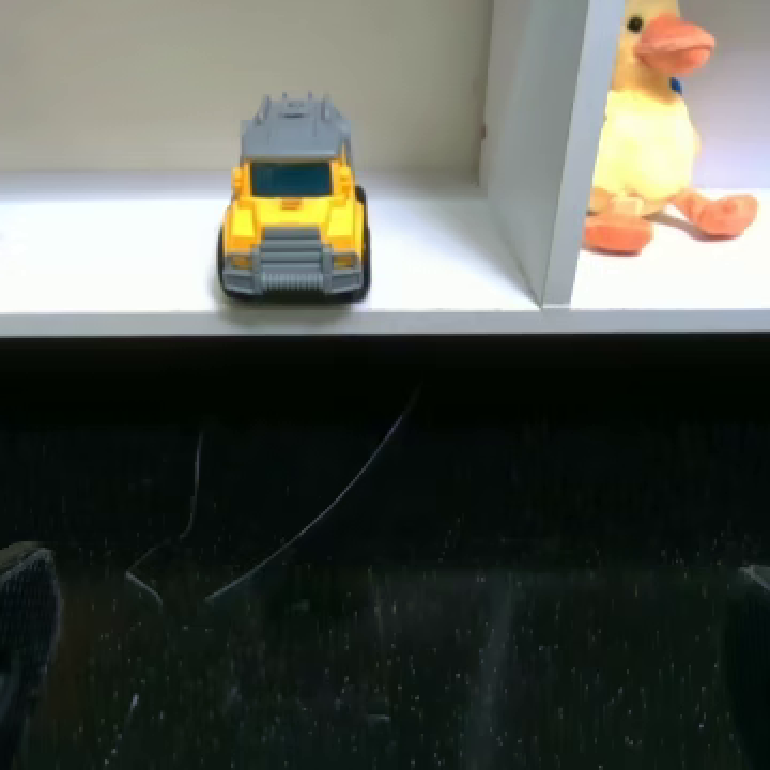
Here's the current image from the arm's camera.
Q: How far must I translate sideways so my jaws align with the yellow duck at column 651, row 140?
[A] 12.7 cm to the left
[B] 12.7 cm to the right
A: [B]
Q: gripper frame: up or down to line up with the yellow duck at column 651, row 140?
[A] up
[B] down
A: [A]
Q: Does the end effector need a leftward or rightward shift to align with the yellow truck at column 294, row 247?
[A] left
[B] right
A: [A]
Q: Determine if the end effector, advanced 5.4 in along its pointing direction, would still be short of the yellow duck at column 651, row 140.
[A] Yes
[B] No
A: [A]
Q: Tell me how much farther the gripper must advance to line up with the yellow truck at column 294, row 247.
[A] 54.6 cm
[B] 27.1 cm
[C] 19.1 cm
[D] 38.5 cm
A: [C]
